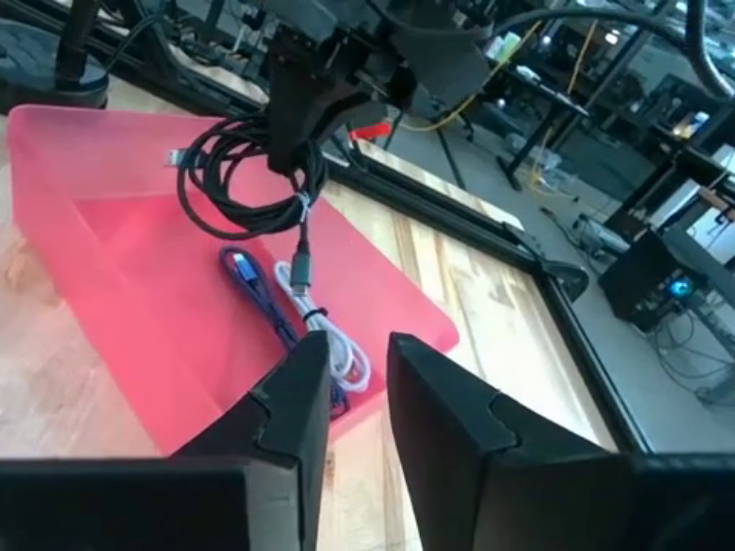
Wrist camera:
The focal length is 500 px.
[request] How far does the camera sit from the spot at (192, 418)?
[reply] Roughly 20.2 cm
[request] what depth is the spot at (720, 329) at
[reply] Roughly 314.1 cm
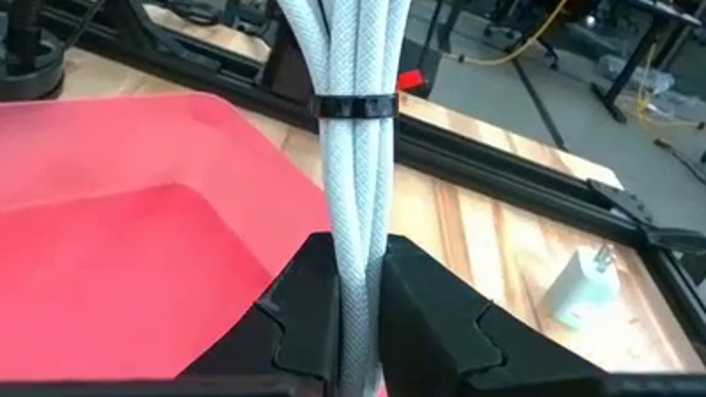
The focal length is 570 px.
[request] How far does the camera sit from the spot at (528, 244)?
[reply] Roughly 50.2 cm
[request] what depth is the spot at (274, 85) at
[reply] Roughly 51.4 cm
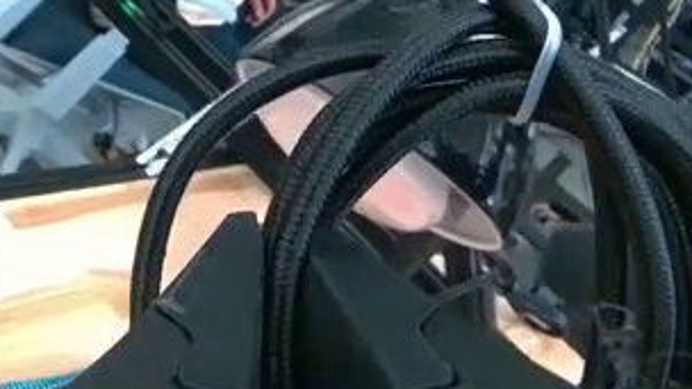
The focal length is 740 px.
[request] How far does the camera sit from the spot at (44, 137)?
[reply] Roughly 138.9 cm
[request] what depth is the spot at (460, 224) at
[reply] Roughly 30.5 cm
